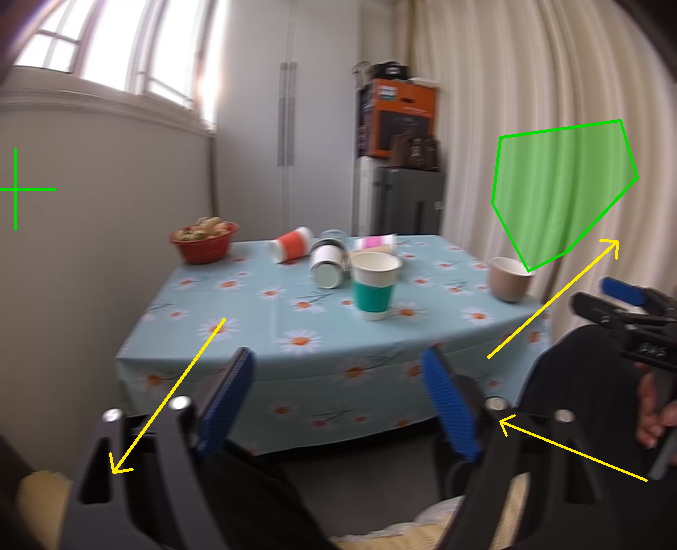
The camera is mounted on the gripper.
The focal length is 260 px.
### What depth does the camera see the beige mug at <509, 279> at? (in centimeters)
Estimated at 42.9 centimetres.

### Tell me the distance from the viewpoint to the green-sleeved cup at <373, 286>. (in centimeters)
Depth: 37.2 centimetres.

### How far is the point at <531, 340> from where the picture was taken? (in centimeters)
Estimated at 43.7 centimetres.

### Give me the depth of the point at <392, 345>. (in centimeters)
Estimated at 35.7 centimetres.

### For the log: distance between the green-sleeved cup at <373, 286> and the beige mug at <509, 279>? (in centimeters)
They're about 28.5 centimetres apart.

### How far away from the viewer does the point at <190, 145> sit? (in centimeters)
112.7 centimetres, roughly.

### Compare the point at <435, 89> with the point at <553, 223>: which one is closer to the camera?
The point at <553, 223>, it seems.

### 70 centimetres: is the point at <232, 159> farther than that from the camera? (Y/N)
Y

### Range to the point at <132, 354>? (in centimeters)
28.7 centimetres from the camera.

